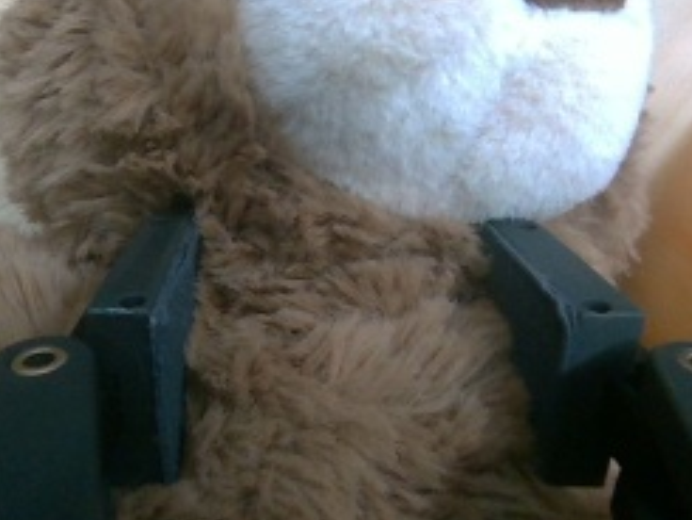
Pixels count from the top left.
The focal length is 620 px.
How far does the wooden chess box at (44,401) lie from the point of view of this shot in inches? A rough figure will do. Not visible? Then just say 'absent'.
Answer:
absent
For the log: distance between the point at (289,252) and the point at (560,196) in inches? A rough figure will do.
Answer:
They're about 2 inches apart.
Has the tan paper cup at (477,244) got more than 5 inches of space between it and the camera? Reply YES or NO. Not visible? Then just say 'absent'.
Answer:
absent
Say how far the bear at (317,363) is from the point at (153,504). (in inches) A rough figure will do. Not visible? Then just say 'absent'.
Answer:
I'd say 1 inch.
